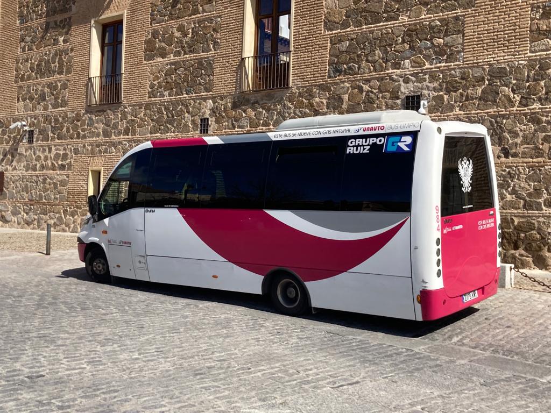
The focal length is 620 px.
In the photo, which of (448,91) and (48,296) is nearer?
(48,296)

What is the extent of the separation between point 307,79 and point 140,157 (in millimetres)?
6470

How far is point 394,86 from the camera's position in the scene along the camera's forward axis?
1420 cm

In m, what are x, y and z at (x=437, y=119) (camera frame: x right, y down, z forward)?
(3.53, -1.91, 13.52)

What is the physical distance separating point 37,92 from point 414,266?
62.6ft

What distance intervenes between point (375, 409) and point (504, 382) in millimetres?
1595

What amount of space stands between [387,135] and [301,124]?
5.22 feet

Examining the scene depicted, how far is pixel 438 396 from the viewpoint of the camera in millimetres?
5129

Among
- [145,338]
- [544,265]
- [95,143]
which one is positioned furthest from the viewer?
[95,143]

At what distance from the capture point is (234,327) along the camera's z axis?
25.1ft

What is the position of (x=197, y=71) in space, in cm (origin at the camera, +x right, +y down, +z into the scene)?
(-226, -394, 1802)

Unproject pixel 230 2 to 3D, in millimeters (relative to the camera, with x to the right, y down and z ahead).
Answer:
(-1259, -5721, 17344)

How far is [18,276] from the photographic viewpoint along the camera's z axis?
37.7 ft

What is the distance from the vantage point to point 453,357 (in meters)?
6.49

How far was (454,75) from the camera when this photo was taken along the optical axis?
13312mm

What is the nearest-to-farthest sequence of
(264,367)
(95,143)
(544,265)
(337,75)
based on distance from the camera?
(264,367)
(544,265)
(337,75)
(95,143)

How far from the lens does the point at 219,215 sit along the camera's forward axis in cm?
921

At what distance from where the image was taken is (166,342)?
6.71m

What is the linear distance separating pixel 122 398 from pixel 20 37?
70.6 feet

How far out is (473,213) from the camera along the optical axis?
311 inches

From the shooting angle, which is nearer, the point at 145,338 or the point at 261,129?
the point at 145,338

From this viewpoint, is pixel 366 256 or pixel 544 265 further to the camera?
pixel 544 265

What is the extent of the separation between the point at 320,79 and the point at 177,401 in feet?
38.7
